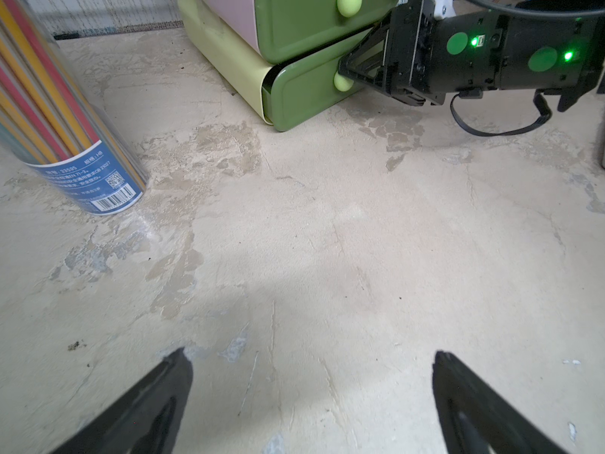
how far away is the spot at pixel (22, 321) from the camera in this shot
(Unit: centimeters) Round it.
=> Around 21 centimetres.
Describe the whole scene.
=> A worn, pale surface with scuffs and peeling patches fills most of the view, with two dark gripper fingers at the bottom edge. A clear container of colorful sticks is at the upper left, and a green set of drawers with light green knobs is at the top. On the upper right, a black robotic arm with glowing green lights reaches toward the lower drawer's knob.
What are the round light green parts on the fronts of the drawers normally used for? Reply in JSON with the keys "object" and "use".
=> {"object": "drawer knob", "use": "pulling a drawer open and pushing it closed"}
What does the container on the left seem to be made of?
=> It seems to be made of clear plastic, with a printed label around its lower part.
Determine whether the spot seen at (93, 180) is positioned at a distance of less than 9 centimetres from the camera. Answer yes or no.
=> no
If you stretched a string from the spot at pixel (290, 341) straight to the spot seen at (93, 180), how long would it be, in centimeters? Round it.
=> They're about 20 centimetres apart.
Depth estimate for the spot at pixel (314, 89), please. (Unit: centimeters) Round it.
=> It's 30 centimetres away.
